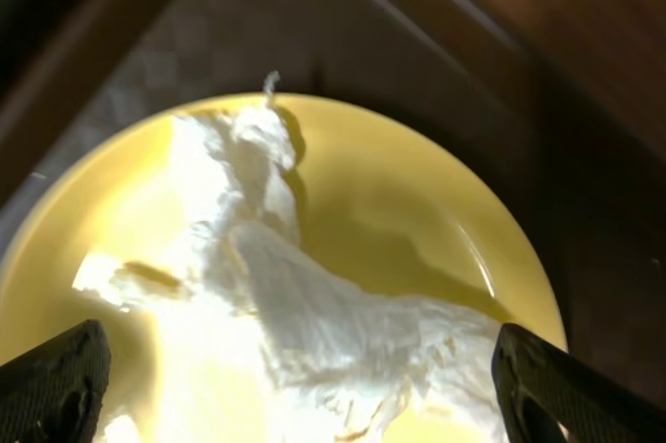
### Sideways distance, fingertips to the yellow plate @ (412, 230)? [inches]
Right by 1.6 in.

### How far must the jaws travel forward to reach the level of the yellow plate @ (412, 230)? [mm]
60 mm.

